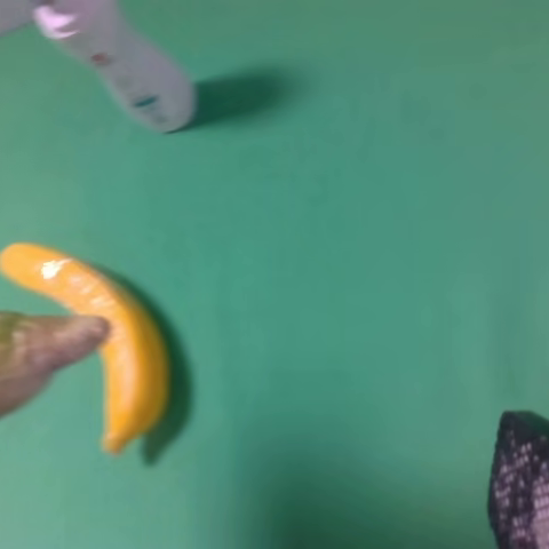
Prompt: What's the approach distance from the fingertips to the white bottle at (124, 64) in centimetres? Number only.
Response: 36.3

Prompt: Report the white bottle at (124, 64)'s offset above or below the gripper's aim line in the gripper frame. Use centimetres.
Response: up by 3.2

Prompt: Left or right: where is the white bottle at (124, 64) relative to the jaws?
Response: left

